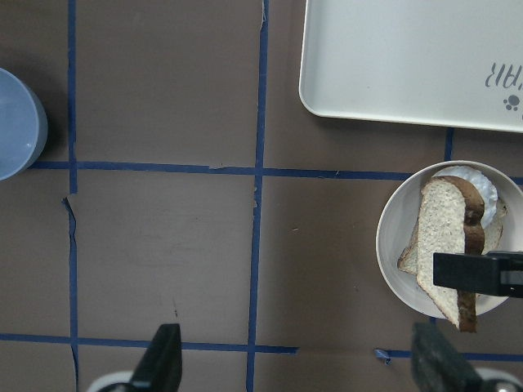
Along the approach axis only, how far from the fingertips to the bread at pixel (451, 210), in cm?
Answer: About 27.8 cm.
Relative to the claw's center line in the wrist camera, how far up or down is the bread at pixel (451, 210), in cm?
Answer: 1.2 cm up.
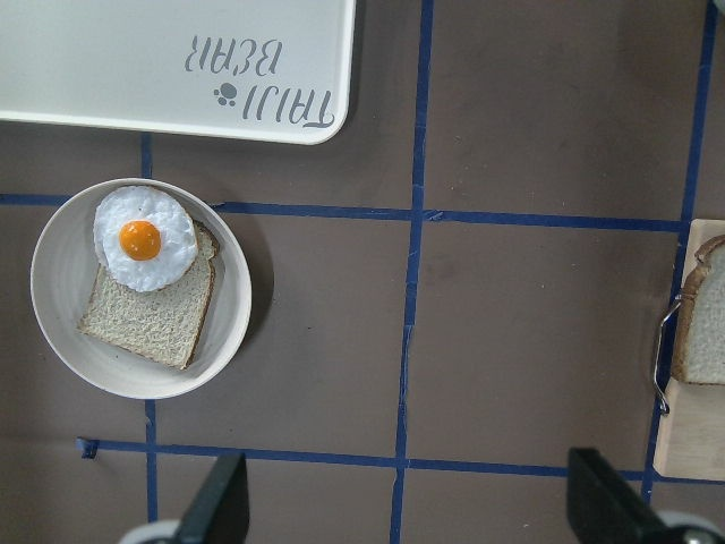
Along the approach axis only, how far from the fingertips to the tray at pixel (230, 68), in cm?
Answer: About 32.0 cm.
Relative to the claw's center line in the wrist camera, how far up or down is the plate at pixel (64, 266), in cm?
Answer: 2.7 cm up.
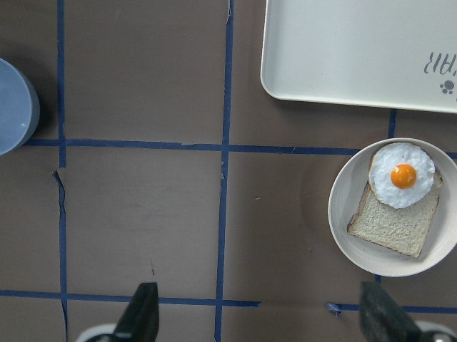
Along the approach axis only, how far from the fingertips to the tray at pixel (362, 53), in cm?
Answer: About 33.4 cm.
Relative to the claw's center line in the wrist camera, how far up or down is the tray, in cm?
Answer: 19.1 cm up.
